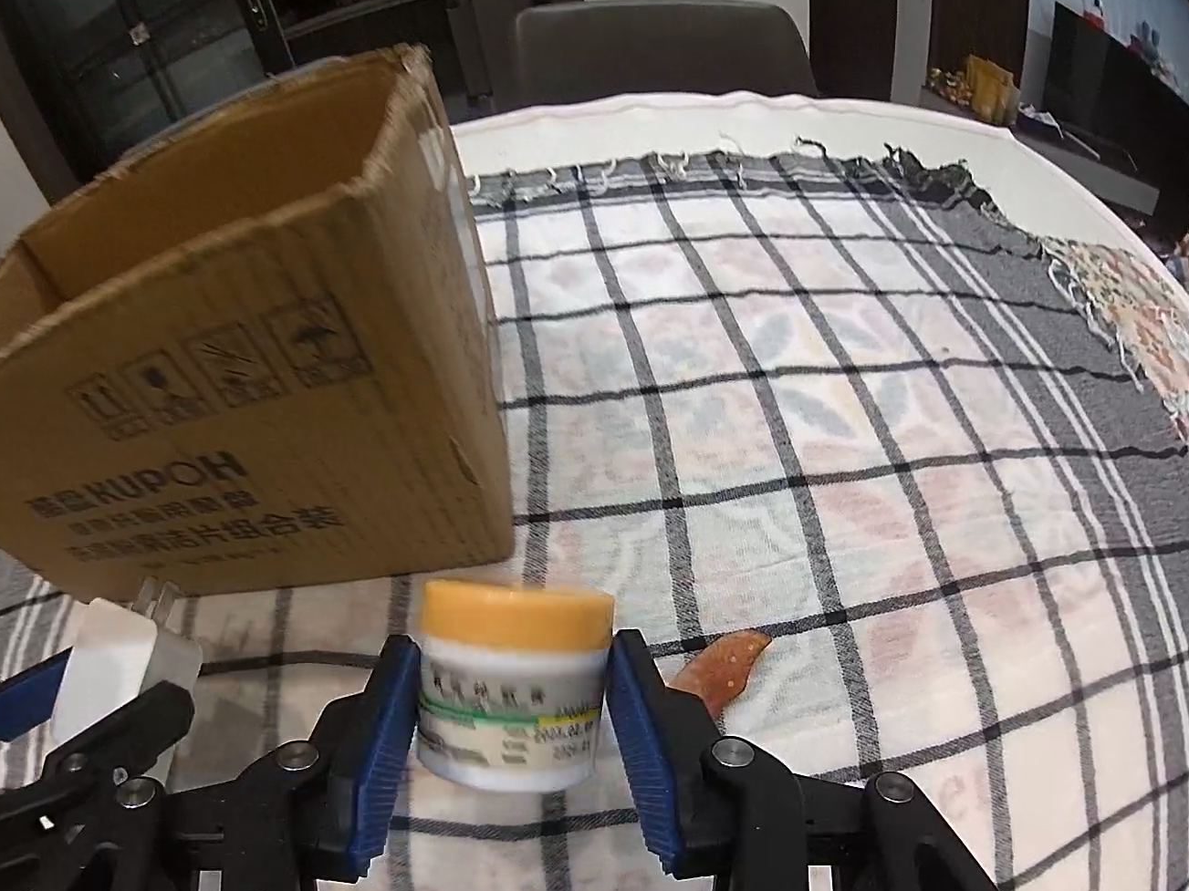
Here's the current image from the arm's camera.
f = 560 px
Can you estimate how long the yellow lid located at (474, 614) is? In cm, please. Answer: close to 3.8 cm
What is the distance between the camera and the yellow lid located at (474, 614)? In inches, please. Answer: The depth is 4.1 in.
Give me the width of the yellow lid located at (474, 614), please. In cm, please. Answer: 1.2 cm, roughly.
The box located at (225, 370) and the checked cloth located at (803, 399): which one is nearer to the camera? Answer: The box is closest.
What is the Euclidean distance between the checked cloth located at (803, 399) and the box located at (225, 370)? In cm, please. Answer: That's roughly 22.3 cm.
